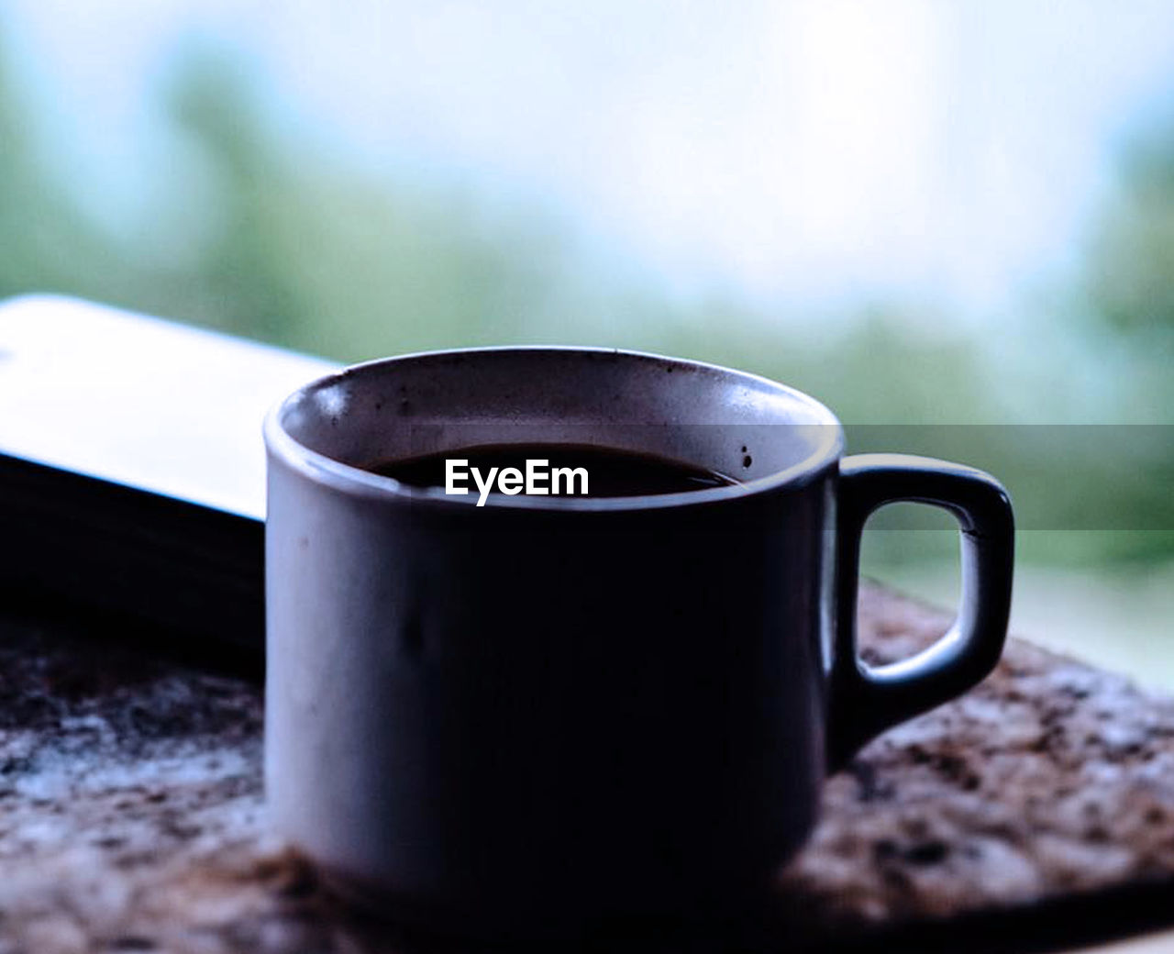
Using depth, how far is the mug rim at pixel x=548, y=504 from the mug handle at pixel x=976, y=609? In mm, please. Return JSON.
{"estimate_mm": 84}
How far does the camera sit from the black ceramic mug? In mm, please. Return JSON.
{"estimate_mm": 306}
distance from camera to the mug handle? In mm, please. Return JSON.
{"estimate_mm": 353}
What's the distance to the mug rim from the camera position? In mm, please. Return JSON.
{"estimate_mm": 302}
